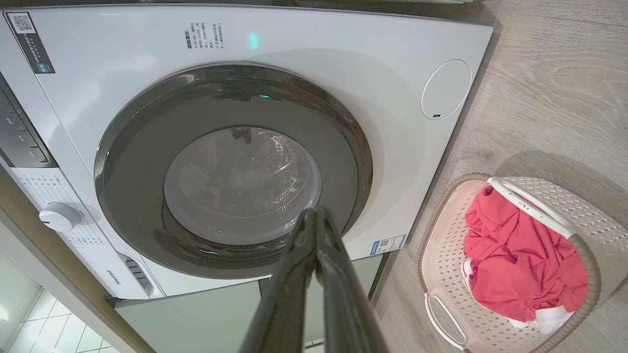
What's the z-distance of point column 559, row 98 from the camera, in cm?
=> Roughly 37 centimeters from the viewpoint.
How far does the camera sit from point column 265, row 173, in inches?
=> About 20 inches.
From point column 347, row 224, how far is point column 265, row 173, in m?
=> Around 0.22 meters.
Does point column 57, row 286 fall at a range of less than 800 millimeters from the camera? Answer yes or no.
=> Yes
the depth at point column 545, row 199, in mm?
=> Depth: 310 millimeters.
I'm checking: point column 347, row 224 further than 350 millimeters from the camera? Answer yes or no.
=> Yes
